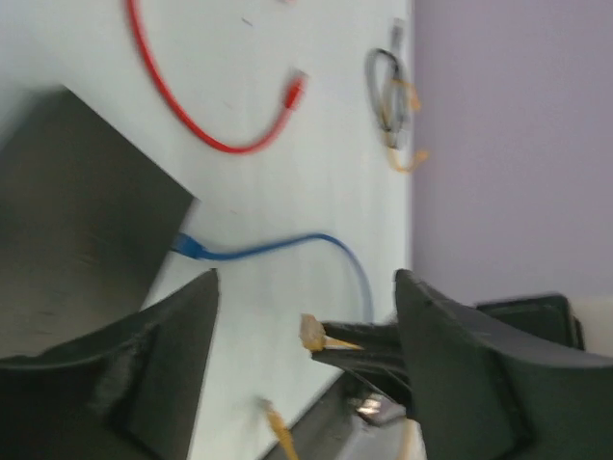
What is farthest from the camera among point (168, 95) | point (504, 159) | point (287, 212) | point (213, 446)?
point (504, 159)

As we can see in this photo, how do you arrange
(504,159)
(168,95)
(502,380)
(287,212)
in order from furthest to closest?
(504,159)
(287,212)
(168,95)
(502,380)

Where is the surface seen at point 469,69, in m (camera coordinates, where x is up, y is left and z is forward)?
(0.314, -0.321, 0.732)

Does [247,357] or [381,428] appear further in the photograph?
[381,428]

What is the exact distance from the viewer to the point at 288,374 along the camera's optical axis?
40.6 centimetres

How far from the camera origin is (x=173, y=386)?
3.93 inches

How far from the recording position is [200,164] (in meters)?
0.28

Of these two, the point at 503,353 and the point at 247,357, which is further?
the point at 247,357

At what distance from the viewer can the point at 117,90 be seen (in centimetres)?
22.5

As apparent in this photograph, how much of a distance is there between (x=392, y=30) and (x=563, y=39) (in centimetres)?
31.0

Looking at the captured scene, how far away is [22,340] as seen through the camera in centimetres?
16.9

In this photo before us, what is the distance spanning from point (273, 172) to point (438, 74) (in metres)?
0.56

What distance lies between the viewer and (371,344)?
205 millimetres

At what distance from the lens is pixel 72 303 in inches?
7.33

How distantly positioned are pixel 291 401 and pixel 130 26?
0.37m

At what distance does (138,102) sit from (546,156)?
2.369 ft

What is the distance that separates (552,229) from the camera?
711mm

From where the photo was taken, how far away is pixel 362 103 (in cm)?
53.4

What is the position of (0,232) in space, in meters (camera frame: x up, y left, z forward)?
(-0.001, 0.130, 0.160)

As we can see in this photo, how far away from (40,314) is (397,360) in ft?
0.58

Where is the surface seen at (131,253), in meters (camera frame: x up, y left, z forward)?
(-0.013, 0.099, 0.213)

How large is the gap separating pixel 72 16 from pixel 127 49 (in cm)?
3.2

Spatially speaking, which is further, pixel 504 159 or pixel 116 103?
pixel 504 159
